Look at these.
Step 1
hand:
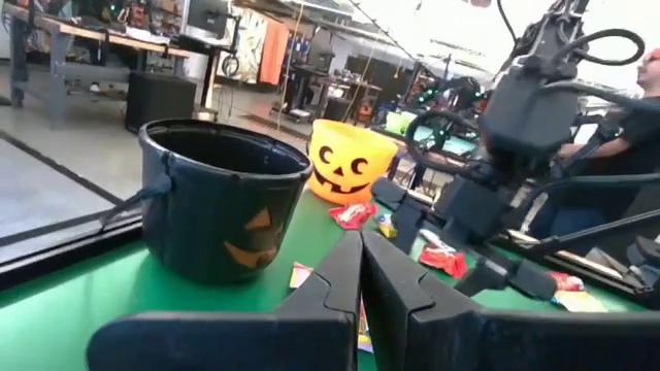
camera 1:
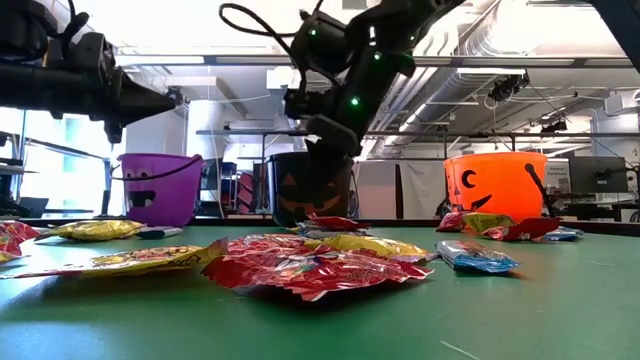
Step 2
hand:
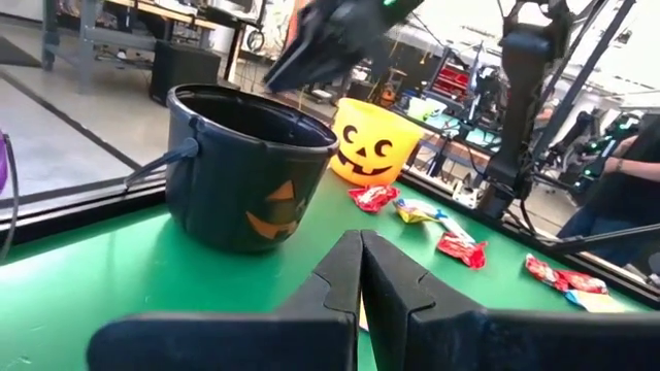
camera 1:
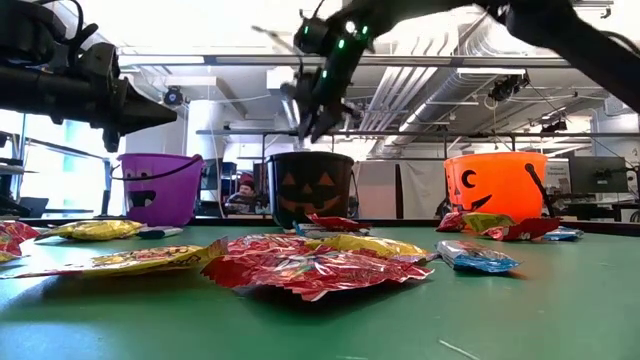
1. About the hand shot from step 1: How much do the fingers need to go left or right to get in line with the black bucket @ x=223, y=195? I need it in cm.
left: 10.2 centimeters
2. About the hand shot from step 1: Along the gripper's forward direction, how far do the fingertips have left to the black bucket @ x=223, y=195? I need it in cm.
16.4 centimeters
